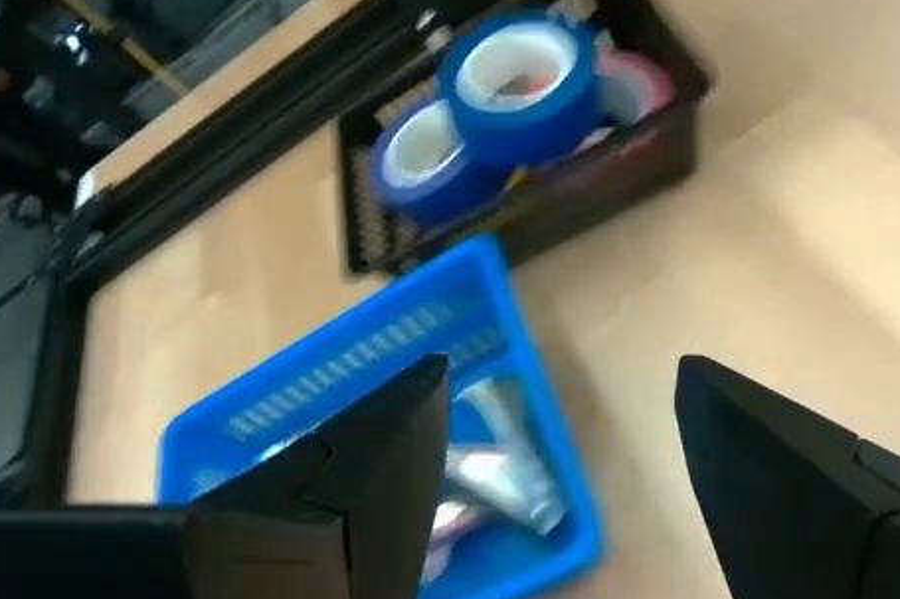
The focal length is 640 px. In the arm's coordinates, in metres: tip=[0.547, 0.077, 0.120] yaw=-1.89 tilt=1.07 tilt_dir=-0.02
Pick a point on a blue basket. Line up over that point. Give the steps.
Blue basket: pixel (566, 443)
Spot straight below the gripper: (725, 543)
Error right in the picture: about -0.026 m
Error up in the picture: about 0.017 m
Picture right, in the arm's axes = (cos(yaw), sin(yaw)) = (cos(-1.89), sin(-1.89)) = (-0.314, -0.949)
Picture up, in the arm's axes = (-sin(yaw), cos(yaw)) = (0.949, -0.314)
Move = error right * picture right + error up * picture up = -0.026 * (-0.314, -0.949) + 0.017 * (0.949, -0.314) = (0.024, 0.019) m
Goal = tip + move = (0.547, 0.077) + (0.024, 0.019) = (0.571, 0.096) m
Length of the move = sqrt(0.024^2 + 0.019^2) = 0.031 m
Already lined up (within 0.02 m)? 0.031 >= 0.02, so no
